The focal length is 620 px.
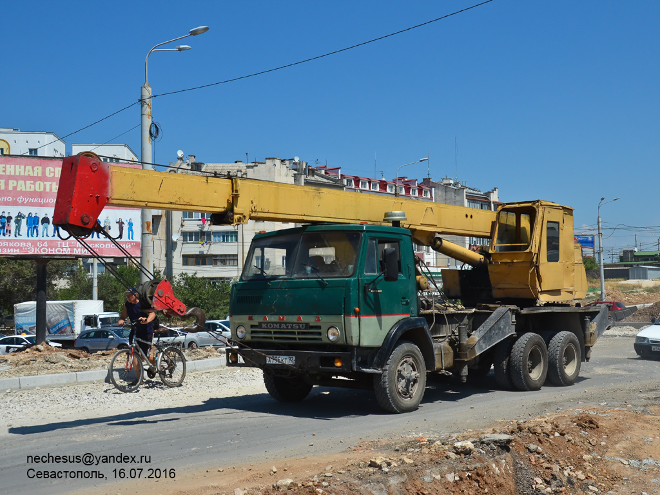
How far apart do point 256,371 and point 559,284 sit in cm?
678

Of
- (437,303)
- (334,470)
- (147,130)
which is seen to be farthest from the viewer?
(147,130)

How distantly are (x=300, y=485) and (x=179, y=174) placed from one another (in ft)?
14.3

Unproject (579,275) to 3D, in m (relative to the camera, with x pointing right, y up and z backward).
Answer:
(5.19, -0.58, -12.86)

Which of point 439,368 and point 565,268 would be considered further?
point 565,268

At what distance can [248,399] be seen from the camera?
10.7 meters

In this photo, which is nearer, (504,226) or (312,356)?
(312,356)

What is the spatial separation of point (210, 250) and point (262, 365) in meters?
55.4

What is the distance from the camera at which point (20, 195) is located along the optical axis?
20266 millimetres

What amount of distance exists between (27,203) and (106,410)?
13.0 metres

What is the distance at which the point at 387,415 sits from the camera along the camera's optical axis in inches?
342

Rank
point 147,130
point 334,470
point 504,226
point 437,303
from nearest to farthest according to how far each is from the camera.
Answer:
1. point 334,470
2. point 437,303
3. point 504,226
4. point 147,130

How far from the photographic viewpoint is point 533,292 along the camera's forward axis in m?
11.5

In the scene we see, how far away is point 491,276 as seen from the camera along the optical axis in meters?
12.0

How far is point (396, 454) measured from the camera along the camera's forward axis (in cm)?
614

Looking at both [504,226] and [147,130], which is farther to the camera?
[147,130]

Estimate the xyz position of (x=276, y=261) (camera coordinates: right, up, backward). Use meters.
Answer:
(-0.78, -0.20, -9.07)

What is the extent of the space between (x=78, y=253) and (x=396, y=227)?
1487 centimetres

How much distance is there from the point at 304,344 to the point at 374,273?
1.38 metres

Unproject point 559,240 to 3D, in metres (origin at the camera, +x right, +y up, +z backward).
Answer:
(4.45, 0.14, -12.02)

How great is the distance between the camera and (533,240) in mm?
11461

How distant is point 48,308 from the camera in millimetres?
36438

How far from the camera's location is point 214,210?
26.9ft
